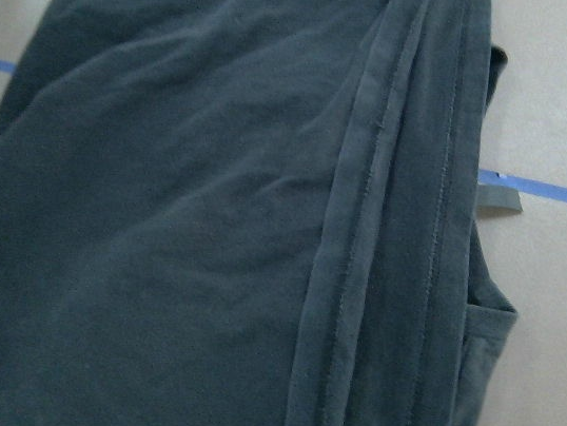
The camera is separated from the surface at 344,43 by 36.0 cm.
The camera sees the surface at 183,150 at a depth of 33.5 cm.
In this image, the depth of the surface at 438,114 is roughly 31.9 cm.
Comparing how far the surface at 499,401 and the surface at 243,34 are from the camera, the farther is the surface at 243,34.
From the lens, the surface at 150,205 is about 31.9 cm away.
The surface at 522,281 sits 28.2 cm from the camera.
